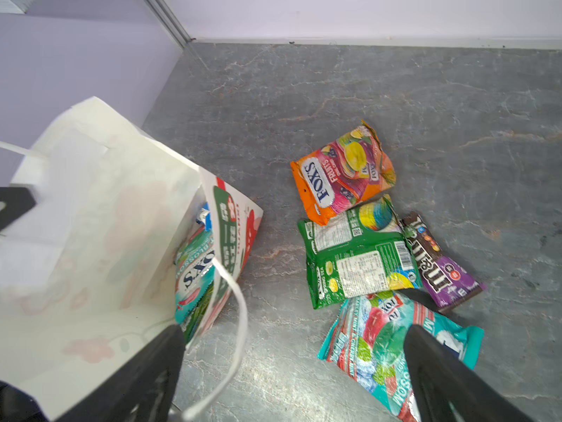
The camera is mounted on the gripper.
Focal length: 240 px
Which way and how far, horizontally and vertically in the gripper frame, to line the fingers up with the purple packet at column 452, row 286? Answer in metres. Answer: 0.202 right; 0.134 down
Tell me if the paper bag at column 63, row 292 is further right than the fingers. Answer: no
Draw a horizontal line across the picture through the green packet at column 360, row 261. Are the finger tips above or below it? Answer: below
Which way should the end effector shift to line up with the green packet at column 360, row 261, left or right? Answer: right
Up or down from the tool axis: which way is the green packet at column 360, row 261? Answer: down
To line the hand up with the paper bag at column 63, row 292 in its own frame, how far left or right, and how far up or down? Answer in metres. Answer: 0.227 left; 0.093 down
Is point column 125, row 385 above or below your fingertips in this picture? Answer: below
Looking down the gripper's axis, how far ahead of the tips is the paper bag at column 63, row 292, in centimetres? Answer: 11.4
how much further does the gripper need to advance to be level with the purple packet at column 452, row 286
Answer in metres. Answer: 0.157
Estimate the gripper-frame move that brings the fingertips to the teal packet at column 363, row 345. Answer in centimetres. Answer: 9.1 right; 19.7 down; 12.9 forward
